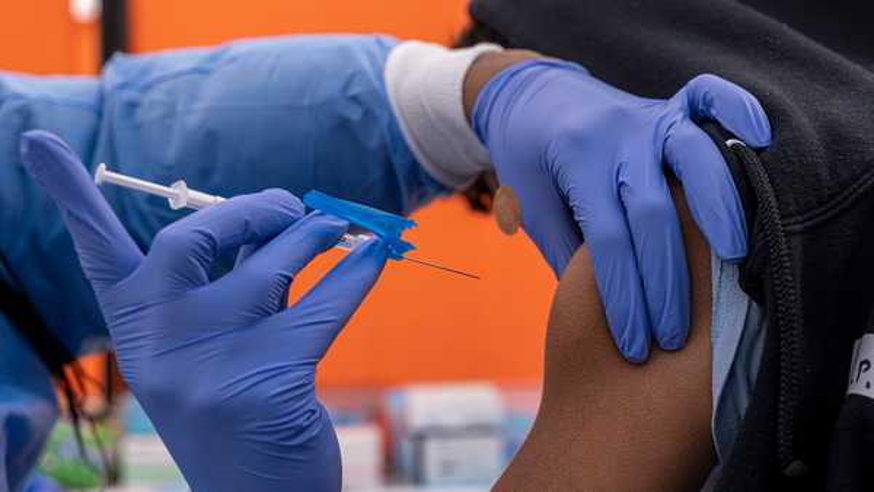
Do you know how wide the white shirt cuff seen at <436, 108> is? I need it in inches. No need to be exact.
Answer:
Approximately 3 inches.
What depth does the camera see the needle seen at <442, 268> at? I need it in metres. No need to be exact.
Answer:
Its depth is about 0.54 metres.
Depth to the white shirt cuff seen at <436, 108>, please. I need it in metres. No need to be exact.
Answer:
Close to 0.70 metres.
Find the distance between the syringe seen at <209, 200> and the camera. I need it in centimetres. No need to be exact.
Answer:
Roughly 54 centimetres from the viewpoint.
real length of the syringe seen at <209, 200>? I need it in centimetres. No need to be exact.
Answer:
Around 14 centimetres long.
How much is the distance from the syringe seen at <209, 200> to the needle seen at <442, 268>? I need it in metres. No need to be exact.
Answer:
I get 0.09 metres.
